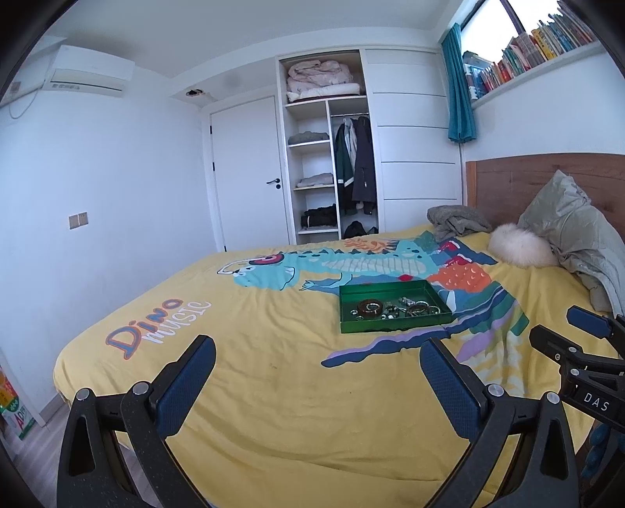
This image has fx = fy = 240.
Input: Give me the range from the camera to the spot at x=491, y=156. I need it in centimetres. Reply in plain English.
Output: Looking through the camera, the spot at x=491, y=156 is about 112.1 centimetres away.
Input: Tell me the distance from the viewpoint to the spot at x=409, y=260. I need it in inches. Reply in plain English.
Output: The z-distance from the camera to the spot at x=409, y=260 is 40.3 inches.
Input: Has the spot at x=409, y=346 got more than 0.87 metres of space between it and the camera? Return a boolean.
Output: False
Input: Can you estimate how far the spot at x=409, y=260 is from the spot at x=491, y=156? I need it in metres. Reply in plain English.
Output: A straight line from the spot at x=491, y=156 to the spot at x=409, y=260 would be 0.986 metres long.
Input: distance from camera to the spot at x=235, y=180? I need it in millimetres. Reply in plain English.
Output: The camera sees the spot at x=235, y=180 at a depth of 2495 millimetres.
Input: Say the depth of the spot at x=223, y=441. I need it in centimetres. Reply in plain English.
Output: Measured from the camera, the spot at x=223, y=441 is 29.8 centimetres away.
